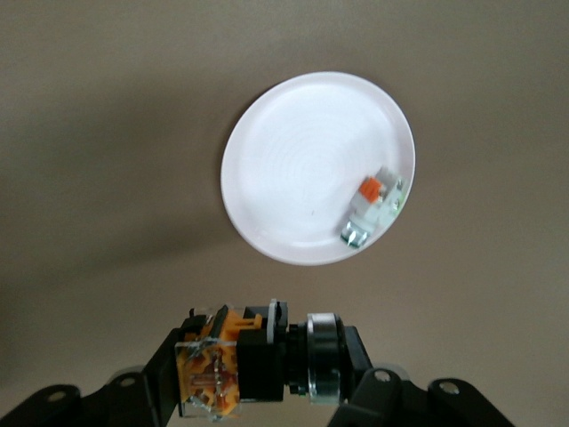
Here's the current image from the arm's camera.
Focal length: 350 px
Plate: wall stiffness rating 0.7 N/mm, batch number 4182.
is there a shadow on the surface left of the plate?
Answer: Yes, a soft one.
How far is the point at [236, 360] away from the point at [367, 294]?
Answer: ~0.304 m
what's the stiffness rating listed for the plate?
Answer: The plate's listed stiffness rating is 0.7 N/mm.
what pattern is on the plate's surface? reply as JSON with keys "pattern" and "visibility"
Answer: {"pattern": "concentric rings", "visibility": "faint"}
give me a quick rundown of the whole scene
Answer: A round white plate sits on a plain brownish-grey surface, with a small grey and clear part with an orange section near its lower right edge. Black gripper hardware comes in from the bottom, along with a clear-cased part with orange insides and a silver-ringed black cylinder. A soft shadow falls to the left of the plate.
